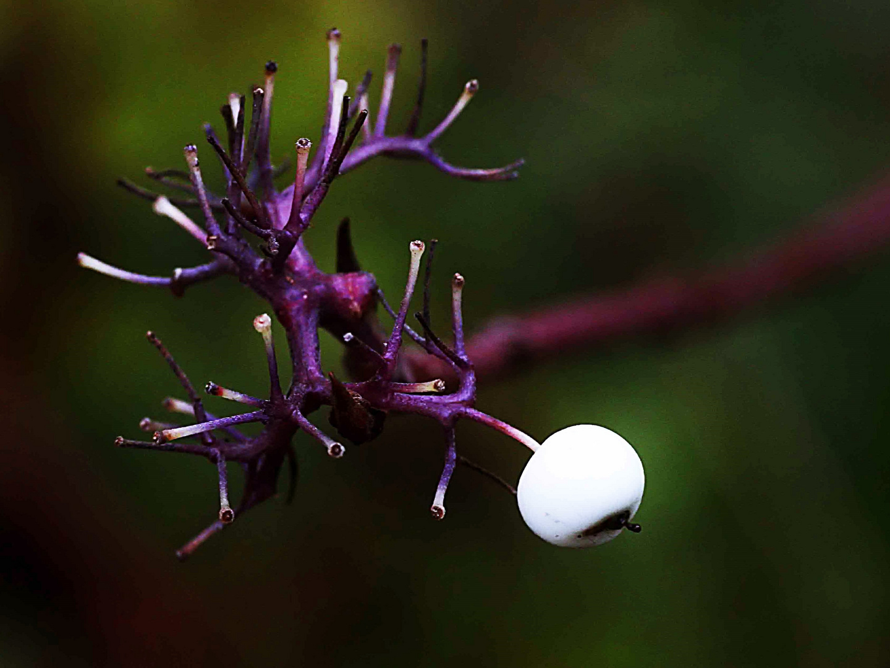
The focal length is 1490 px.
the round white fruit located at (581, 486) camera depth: 8.0 centimetres.
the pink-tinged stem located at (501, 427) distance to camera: 8.3 centimetres.
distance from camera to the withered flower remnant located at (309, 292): 8.8 centimetres.
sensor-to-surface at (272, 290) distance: 8.8 centimetres.
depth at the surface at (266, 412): 8.3 centimetres.
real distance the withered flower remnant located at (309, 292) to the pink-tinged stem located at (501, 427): 1.4 centimetres.
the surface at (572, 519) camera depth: 8.0 centimetres.
